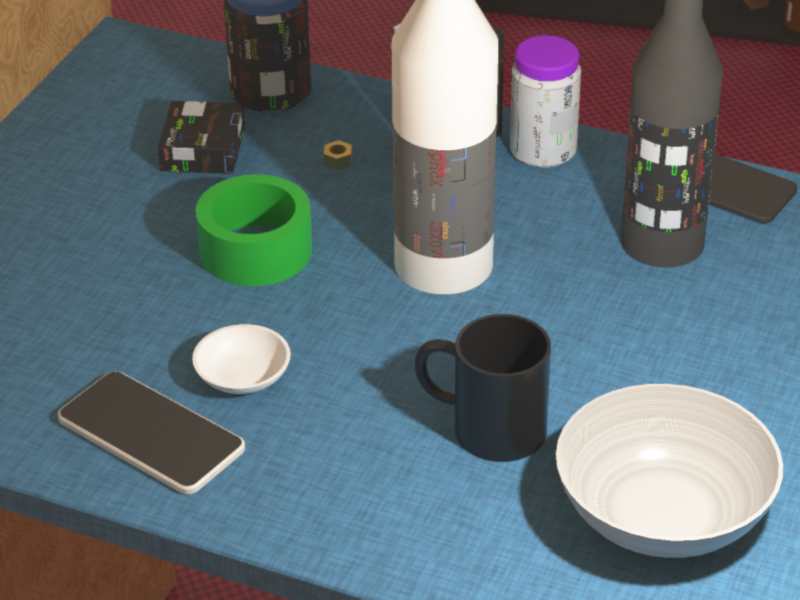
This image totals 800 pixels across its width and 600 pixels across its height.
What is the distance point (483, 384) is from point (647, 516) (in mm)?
163

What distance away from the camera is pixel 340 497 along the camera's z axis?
5.387 feet

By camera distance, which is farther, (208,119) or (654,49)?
(208,119)

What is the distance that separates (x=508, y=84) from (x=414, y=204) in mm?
1921

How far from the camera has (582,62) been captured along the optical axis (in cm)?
372.5

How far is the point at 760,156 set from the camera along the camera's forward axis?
11.479 ft

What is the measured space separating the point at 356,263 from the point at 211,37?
2.00 meters

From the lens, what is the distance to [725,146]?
352.2 cm

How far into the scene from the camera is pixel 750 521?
1536mm

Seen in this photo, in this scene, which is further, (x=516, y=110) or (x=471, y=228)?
(x=516, y=110)

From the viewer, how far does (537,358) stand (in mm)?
1676

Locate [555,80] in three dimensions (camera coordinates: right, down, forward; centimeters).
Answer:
(14.2, -20.1, 191.4)

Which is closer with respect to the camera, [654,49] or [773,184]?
[654,49]

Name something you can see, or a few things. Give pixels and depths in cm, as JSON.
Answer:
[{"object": "box", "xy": [201, 137], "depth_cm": 197.5}, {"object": "nut", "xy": [337, 155], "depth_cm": 197.5}]

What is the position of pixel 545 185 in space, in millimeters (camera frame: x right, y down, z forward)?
(136, -107, 1958)

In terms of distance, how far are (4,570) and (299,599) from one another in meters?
0.79

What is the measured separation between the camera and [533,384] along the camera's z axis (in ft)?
5.34

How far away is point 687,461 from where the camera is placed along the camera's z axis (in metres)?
1.66
